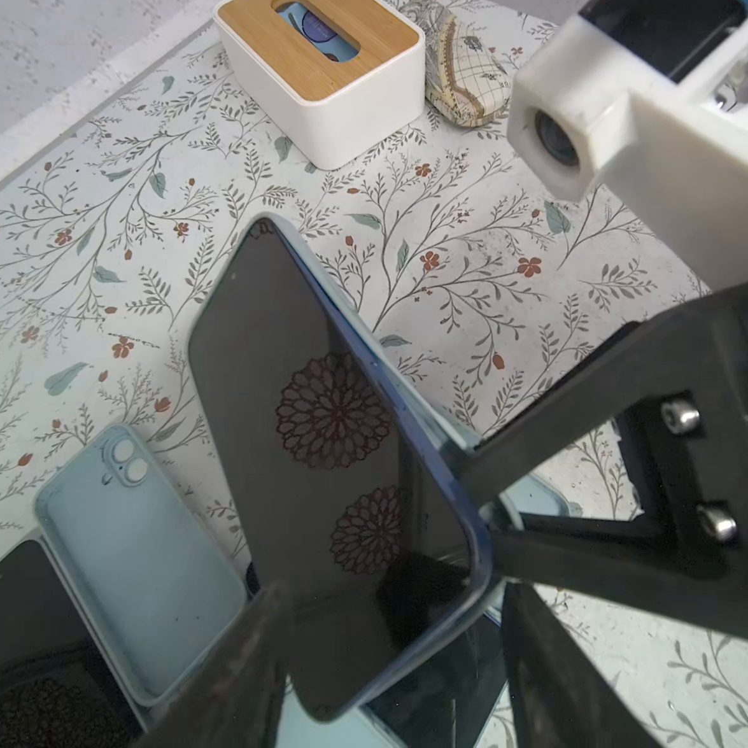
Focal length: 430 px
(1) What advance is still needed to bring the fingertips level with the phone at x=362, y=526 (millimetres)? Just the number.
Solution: 29
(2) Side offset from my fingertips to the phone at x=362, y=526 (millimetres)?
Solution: 9 left
